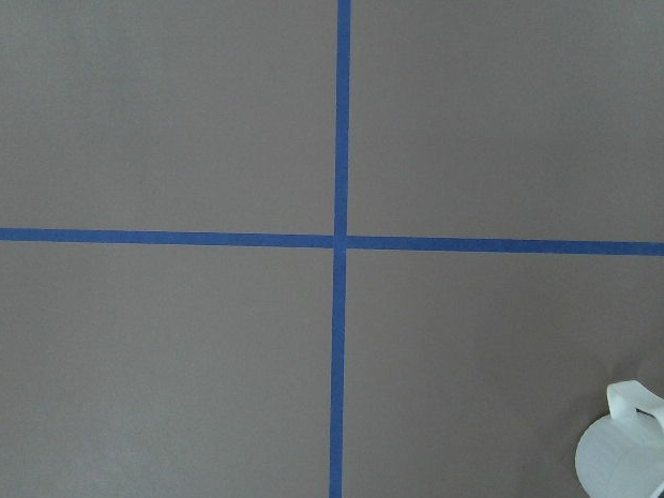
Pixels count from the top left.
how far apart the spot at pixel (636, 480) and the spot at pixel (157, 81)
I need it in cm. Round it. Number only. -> 43
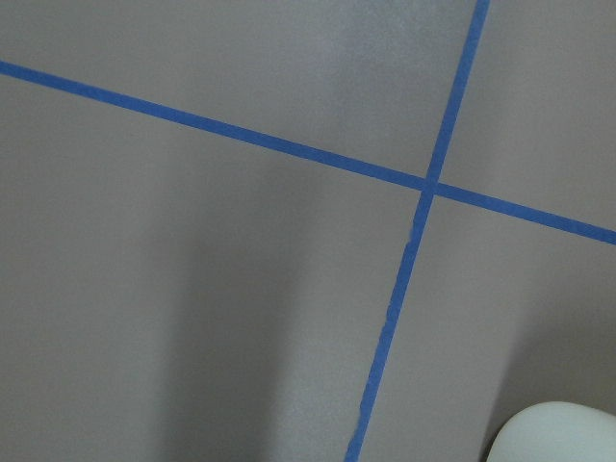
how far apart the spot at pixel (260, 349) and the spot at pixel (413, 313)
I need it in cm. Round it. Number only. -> 12
